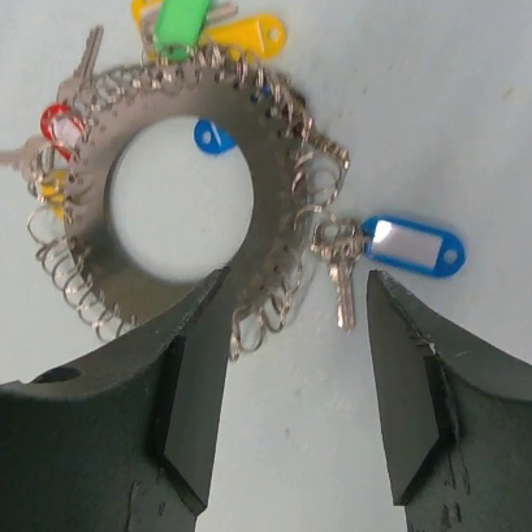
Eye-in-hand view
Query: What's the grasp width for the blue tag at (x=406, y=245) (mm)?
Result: 23
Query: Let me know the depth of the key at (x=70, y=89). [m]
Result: 0.293
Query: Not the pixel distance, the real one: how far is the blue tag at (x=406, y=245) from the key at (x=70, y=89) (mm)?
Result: 210
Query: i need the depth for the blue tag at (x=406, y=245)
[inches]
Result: 9.3
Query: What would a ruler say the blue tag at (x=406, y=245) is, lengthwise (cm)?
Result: 4.7
